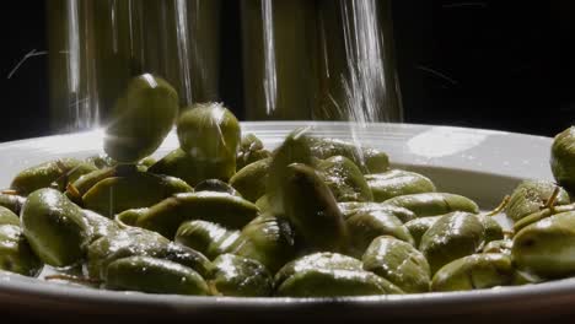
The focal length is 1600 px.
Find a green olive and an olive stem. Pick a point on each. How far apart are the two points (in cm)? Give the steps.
Green olive: pixel (329, 279), depth ≈ 33.8 cm
Olive stem: pixel (74, 279), depth ≈ 35.6 cm
Difference across the image ≈ 5.6 cm
Depth difference = 35.6 - 33.8 = 1.8 cm
Straight-line distance = √(difference across the image² + depth difference²) = √(5.6² + 1.8²) = 5.9 cm
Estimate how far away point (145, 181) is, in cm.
43.2
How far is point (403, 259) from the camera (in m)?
0.357
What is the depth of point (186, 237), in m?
0.382
